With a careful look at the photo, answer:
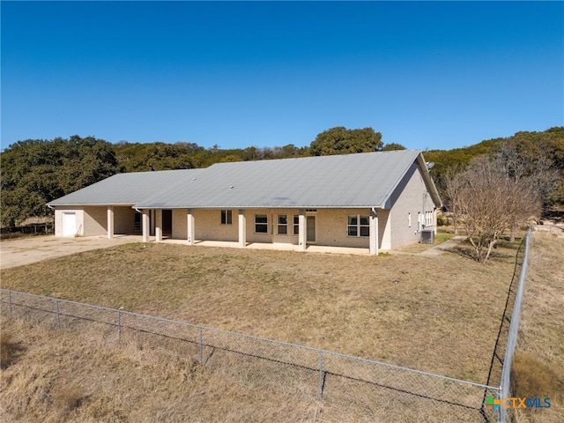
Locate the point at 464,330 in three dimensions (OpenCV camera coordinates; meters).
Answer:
(4.82, 3.13, 9.69)

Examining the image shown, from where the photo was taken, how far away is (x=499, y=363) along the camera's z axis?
7.94 meters

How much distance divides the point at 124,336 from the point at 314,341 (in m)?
5.28

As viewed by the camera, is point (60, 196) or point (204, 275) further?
point (60, 196)

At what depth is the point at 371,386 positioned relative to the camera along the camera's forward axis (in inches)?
285

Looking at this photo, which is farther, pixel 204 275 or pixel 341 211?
pixel 341 211

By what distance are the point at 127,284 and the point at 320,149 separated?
140 feet

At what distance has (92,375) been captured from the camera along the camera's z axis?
844 cm

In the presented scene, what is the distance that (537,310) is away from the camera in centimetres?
1159

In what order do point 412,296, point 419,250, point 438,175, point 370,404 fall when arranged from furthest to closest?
point 438,175, point 419,250, point 412,296, point 370,404

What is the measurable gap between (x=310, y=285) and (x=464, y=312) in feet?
17.9

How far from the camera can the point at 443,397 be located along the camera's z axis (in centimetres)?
680

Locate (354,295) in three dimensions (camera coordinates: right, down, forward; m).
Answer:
(2.53, 2.93, 12.80)

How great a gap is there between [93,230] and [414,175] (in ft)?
86.5

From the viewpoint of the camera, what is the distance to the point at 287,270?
1658 cm

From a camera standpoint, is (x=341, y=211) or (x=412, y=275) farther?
(x=341, y=211)

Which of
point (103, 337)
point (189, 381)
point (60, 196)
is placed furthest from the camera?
point (60, 196)

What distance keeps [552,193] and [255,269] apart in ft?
156

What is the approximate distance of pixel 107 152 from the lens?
143 ft

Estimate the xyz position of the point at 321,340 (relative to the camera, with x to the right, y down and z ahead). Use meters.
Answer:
(1.00, 3.30, 9.38)

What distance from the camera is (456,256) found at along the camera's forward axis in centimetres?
1966

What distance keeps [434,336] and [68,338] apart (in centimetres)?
999

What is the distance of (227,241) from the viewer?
2577cm
